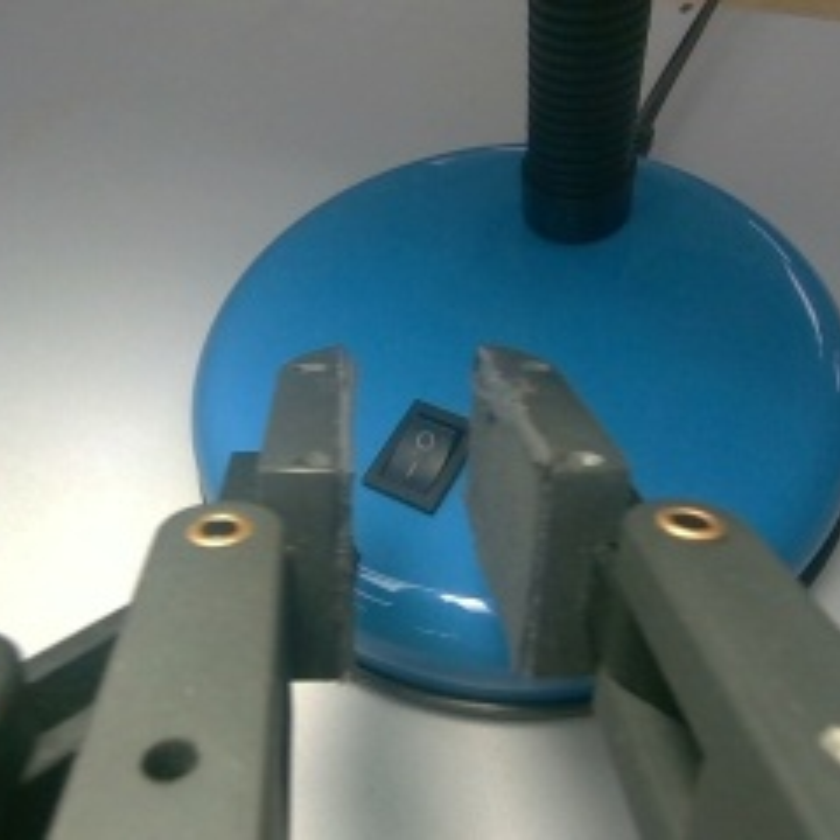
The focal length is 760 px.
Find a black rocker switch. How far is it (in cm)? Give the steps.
Location: (418, 453)
Opposite edges: (400, 498), (444, 410)
Span in the image = sqrt((444 - 400)^2 + (498 - 410)^2) = 98 px
True span: about 2.0 cm
Depth = focal length * true span / span in the image = 760 * 2.0 / 98 = 15.5 cm
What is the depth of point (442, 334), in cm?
16.1
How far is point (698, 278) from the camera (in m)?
0.16
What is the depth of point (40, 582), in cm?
17.2
